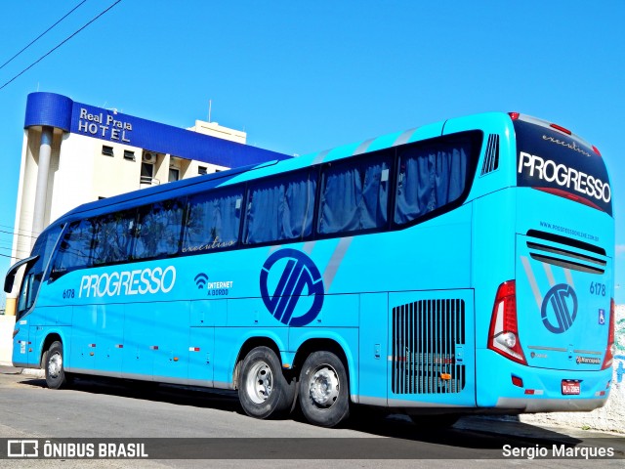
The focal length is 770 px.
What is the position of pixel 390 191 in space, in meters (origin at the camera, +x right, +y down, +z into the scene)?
(1.06, -0.59, 10.46)

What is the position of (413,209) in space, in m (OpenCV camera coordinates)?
(1.32, -0.32, 10.00)

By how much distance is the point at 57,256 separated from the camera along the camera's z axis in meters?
18.5

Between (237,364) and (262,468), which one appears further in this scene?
(237,364)

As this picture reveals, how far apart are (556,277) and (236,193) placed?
19.3ft

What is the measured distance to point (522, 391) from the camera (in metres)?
8.80

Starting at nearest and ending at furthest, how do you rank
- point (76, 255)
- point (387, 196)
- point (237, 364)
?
point (387, 196)
point (237, 364)
point (76, 255)

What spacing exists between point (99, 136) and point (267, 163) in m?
37.3

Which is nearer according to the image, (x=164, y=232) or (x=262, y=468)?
(x=262, y=468)

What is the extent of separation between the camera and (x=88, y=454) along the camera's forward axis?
7.71 meters

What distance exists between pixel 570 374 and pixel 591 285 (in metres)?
1.30

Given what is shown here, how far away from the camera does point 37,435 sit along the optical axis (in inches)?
346

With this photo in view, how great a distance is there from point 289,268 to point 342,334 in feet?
5.04

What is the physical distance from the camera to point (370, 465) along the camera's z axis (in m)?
7.67

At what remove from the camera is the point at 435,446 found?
9.59m

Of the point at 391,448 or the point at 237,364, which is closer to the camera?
the point at 391,448

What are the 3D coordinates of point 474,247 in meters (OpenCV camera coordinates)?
(1.91, 0.16, 9.09)

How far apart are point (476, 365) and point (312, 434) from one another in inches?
101

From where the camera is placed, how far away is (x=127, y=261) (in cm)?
1573

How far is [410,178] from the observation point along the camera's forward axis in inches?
401

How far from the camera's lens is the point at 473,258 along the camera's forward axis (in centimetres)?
907

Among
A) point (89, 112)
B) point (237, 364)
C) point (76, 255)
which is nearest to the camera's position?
point (237, 364)

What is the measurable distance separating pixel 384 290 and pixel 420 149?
6.32ft
